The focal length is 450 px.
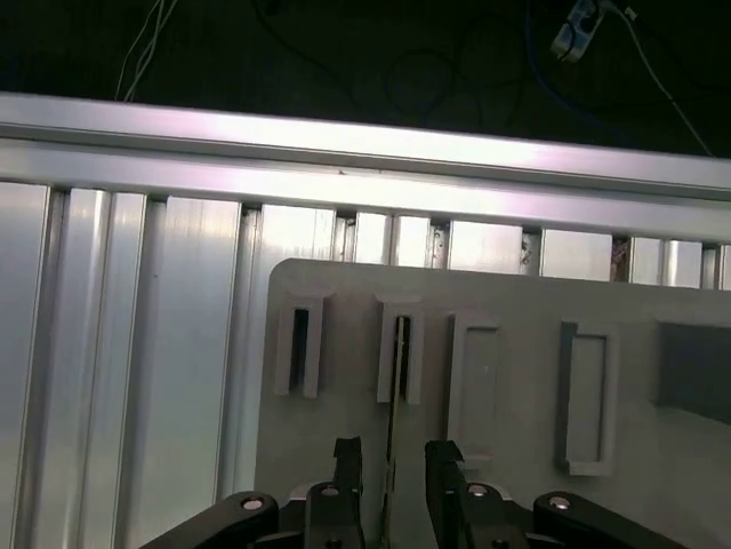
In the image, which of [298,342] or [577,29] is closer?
[298,342]

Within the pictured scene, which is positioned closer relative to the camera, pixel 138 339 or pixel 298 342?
pixel 298 342

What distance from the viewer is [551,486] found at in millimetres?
181

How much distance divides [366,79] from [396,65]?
0.08 metres

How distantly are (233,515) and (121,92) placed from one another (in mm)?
1157

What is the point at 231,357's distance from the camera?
188 millimetres

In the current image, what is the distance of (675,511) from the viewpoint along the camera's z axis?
0.18 metres

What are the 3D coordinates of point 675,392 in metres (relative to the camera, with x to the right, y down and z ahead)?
(0.121, 0.043, 0.173)

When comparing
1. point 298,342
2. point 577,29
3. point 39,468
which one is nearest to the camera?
point 298,342

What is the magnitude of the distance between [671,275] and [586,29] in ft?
3.57

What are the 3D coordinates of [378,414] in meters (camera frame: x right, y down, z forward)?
(0.006, 0.053, 0.180)

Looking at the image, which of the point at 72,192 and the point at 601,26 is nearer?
the point at 72,192

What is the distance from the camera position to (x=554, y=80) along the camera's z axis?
1.03 metres

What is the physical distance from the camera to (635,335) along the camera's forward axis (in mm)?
185

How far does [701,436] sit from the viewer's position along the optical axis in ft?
0.61

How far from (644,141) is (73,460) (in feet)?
3.99

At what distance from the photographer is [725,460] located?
0.18 metres

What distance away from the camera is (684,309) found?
0.612ft

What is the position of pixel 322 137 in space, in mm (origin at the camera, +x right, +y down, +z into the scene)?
(-17, -60, 190)

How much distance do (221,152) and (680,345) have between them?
19.9 centimetres

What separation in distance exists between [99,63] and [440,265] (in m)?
1.15

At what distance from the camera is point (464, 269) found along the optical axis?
190 mm

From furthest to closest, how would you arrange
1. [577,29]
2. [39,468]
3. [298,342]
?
[577,29] > [39,468] > [298,342]
